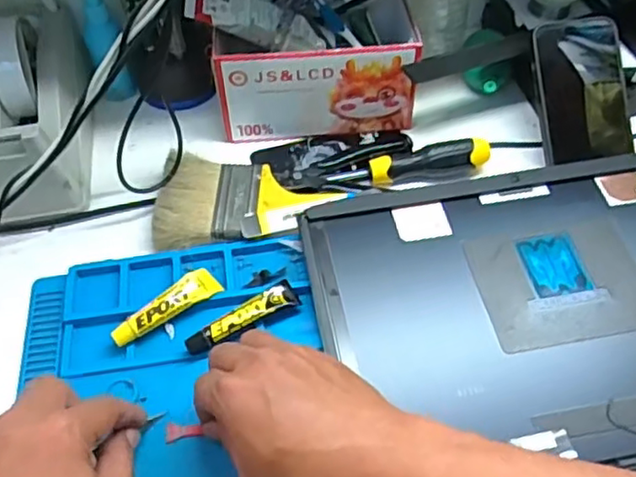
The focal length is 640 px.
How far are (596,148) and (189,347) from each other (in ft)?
1.944

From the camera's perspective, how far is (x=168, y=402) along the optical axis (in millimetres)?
431

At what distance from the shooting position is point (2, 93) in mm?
520

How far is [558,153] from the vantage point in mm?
895

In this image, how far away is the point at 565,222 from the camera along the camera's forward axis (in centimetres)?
50.7

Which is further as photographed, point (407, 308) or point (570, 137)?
point (570, 137)

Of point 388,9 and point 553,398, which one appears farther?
point 388,9

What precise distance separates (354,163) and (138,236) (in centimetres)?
19.8

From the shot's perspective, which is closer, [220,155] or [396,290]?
[396,290]

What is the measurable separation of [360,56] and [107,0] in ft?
0.786

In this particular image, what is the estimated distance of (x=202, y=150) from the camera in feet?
1.956

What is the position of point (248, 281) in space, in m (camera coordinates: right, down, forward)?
(-0.055, 0.033, 0.499)

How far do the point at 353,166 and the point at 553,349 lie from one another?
9.31 inches

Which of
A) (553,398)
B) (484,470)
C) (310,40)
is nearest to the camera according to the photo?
(484,470)

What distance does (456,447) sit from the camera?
1.031 feet

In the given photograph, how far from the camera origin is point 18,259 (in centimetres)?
51.9

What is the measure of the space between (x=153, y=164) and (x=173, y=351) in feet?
0.634

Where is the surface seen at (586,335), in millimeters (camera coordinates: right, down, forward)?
(187, 68, 447)

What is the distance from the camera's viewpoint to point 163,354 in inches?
17.88

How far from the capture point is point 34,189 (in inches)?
19.50

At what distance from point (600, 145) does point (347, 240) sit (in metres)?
0.444

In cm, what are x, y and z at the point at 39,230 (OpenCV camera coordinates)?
(-23.5, -0.7, 53.6)

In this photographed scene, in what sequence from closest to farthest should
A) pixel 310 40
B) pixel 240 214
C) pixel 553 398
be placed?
pixel 553 398 < pixel 240 214 < pixel 310 40
